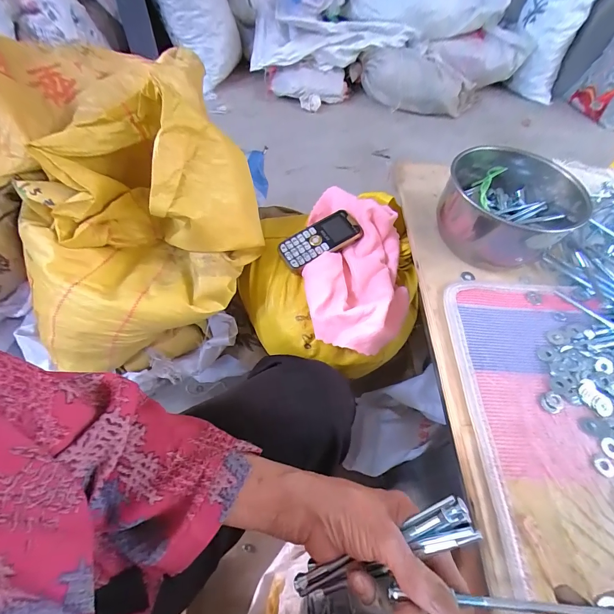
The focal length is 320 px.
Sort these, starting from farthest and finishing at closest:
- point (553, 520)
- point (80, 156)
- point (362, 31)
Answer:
point (362, 31) → point (80, 156) → point (553, 520)

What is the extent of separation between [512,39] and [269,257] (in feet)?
8.61

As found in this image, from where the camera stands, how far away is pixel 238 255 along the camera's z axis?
0.48 meters

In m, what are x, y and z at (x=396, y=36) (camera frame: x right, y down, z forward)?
(0.583, -1.757, 2.103)

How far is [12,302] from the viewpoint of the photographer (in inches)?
20.63

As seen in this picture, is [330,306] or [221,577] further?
[221,577]

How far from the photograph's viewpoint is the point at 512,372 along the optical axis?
1.153ft

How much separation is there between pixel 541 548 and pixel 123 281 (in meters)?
0.52

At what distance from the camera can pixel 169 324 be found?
0.44 m

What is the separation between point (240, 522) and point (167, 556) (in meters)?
0.07

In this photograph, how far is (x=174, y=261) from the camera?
492 mm

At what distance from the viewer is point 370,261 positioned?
489mm

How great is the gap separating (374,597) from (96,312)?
0.41 m

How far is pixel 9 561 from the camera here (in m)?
0.21

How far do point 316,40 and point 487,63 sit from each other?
1200 millimetres

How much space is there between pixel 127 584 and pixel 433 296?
0.43 metres

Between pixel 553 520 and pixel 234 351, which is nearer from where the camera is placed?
pixel 553 520

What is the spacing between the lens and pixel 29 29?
41.96 inches

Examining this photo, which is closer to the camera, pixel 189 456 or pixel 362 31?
pixel 189 456

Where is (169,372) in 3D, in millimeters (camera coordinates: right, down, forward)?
(-224, 106, 528)

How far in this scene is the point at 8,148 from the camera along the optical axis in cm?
37.5

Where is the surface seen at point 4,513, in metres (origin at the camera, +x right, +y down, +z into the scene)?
(-0.200, 0.136, 0.213)

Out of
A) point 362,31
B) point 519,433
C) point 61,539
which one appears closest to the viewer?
point 61,539
